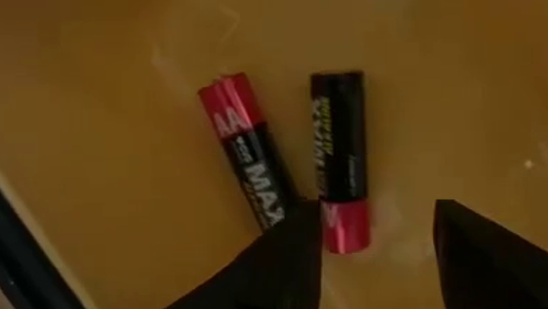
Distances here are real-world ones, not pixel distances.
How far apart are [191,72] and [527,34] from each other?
86mm

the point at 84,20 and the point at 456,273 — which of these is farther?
the point at 84,20

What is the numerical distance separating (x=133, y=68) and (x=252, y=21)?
0.111 feet

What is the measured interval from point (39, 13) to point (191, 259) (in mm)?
63

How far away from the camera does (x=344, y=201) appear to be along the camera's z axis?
0.112m

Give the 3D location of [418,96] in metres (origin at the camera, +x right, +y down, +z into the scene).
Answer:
(0.039, -0.016, 0.118)

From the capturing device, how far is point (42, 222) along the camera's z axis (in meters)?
0.092

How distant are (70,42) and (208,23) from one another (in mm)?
35

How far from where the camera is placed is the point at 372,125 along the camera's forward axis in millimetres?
123

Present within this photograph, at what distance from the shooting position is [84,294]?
0.304 feet

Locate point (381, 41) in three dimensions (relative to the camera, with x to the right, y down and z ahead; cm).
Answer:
(2.9, -3.0, 11.8)

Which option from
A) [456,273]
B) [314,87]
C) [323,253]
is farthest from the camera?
[323,253]

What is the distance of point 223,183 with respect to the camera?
0.128 m

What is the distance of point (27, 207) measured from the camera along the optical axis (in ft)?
0.299

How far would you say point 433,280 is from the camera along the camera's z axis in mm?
127

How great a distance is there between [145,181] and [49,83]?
30 millimetres

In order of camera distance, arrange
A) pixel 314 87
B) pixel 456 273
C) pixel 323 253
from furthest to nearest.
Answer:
1. pixel 323 253
2. pixel 314 87
3. pixel 456 273

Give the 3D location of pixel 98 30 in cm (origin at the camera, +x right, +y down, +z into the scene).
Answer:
(-4.2, -3.0, 11.6)

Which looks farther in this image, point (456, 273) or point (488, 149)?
point (488, 149)

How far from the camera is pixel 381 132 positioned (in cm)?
12.3

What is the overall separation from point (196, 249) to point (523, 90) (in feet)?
0.298

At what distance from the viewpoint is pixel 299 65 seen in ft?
0.408
